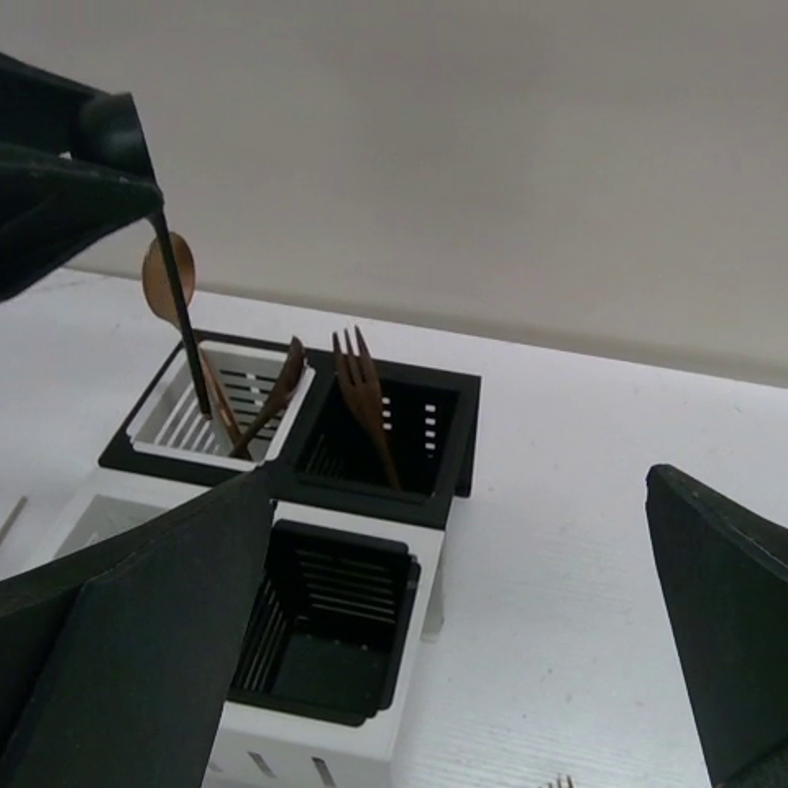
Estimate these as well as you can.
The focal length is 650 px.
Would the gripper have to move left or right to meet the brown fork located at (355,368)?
Left
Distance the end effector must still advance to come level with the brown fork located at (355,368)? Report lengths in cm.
Around 17.8 centimetres
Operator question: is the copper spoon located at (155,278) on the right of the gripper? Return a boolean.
False
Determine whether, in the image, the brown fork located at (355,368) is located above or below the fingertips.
Above
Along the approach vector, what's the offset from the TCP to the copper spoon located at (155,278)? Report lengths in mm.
Around 211 millimetres
